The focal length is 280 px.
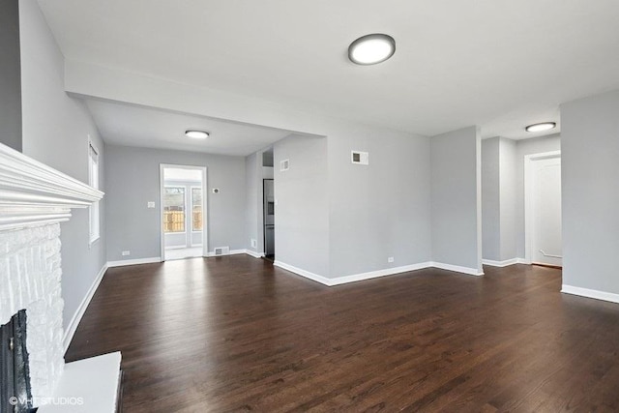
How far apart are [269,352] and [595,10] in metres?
3.51

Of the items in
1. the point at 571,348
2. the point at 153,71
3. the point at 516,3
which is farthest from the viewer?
the point at 153,71

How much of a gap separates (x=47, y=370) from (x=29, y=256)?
69 cm

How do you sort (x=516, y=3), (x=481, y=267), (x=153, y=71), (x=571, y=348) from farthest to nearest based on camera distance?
(x=481, y=267), (x=153, y=71), (x=571, y=348), (x=516, y=3)

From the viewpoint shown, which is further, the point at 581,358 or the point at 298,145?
the point at 298,145

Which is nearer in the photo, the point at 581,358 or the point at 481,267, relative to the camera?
the point at 581,358

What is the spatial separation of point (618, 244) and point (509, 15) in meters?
3.14

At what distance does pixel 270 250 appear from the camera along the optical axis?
7078 millimetres

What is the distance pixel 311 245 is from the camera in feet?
15.4

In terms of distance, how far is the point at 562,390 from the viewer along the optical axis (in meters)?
1.81

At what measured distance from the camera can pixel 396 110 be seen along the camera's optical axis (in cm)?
407

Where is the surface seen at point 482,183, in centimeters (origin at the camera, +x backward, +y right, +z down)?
(-589, 359, -48)

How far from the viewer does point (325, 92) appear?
3385 millimetres

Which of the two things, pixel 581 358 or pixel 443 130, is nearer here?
pixel 581 358

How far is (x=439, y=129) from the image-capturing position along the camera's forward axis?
5.05 meters

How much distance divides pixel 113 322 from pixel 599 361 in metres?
4.31

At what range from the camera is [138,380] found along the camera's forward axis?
1.94 m

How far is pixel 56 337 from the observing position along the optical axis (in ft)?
5.26

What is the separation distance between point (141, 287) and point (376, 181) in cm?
407

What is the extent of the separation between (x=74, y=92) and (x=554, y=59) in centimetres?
447

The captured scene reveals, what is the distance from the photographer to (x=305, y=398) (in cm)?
175

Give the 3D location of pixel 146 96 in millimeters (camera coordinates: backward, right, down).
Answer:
(-2902, -1666, -1127)

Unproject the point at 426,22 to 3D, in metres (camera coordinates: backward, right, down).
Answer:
(-2.14, 0.88, -1.38)
